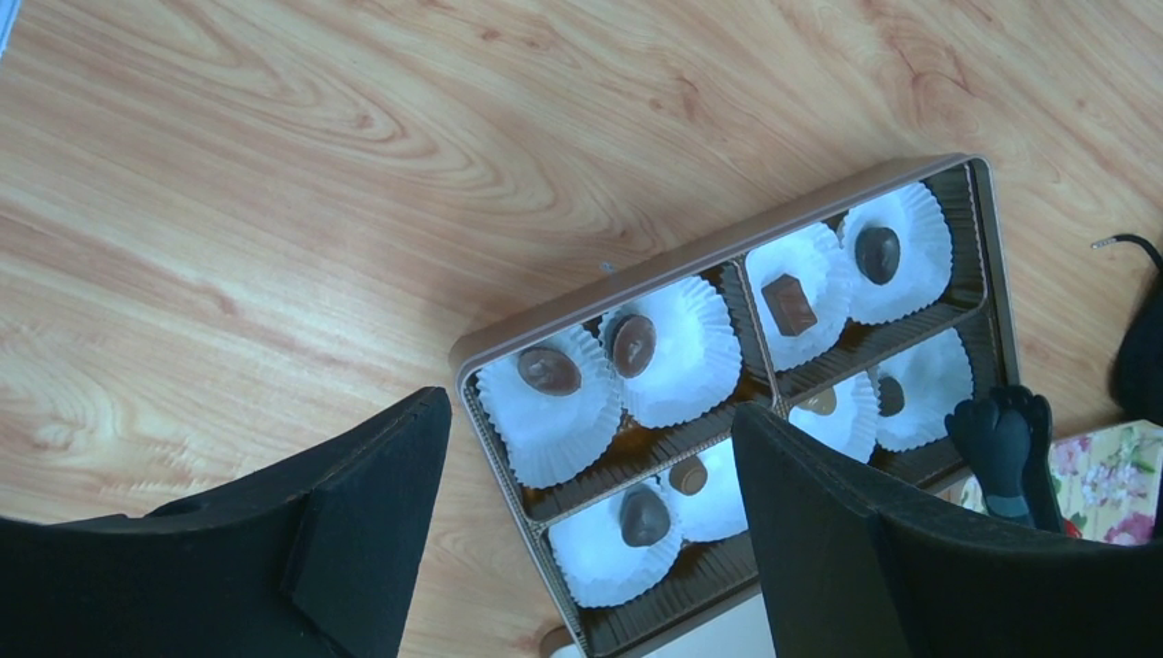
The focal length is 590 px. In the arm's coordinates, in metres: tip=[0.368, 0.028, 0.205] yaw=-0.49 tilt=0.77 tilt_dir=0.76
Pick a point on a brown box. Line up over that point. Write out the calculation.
Brown box: at (712, 579)
Where the gripper would land: (497, 318)
Gap right in the picture ≈ 0.129 m
Gap up in the picture ≈ -0.163 m
Picture right, in the arm's axes = (cos(yaw), sin(yaw)) = (cos(-0.49), sin(-0.49)) = (0.882, -0.471)
Picture up, in the arm's axes = (-sin(yaw), cos(yaw)) = (0.471, 0.882)
Move = gap right · picture right + gap up · picture up = 0.129 · (0.882, -0.471) + (-0.163) · (0.471, 0.882) = (0.037, -0.205) m
Goal = tip + move = (0.368, 0.028) + (0.037, -0.205) = (0.405, -0.177) m
Length of the move = √(0.037² + (-0.205)²) = 0.208 m
Lined up already (within 0.02 m)? 0.208 ≥ 0.02, so no
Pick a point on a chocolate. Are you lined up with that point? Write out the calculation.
Chocolate: at (789, 307)
Where the gripper would land: (497, 318)
Gap right in the picture ≈ 0.177 m
Gap up in the picture ≈ 0.004 m
Picture right, in the arm's axes = (cos(yaw), sin(yaw)) = (cos(-0.49), sin(-0.49)) = (0.882, -0.471)
Picture up, in the arm's axes = (-sin(yaw), cos(yaw)) = (0.471, 0.882)
Move = gap right · picture right + gap up · picture up = 0.177 · (0.882, -0.471) + 0.004 · (0.471, 0.882) = (0.158, -0.080) m
Goal = tip + move = (0.368, 0.028) + (0.158, -0.080) = (0.526, -0.052) m
Length of the move = √(0.158² + (-0.080)²) = 0.177 m
Lined up (within 0.02 m)? 0.177 ≥ 0.02, so no
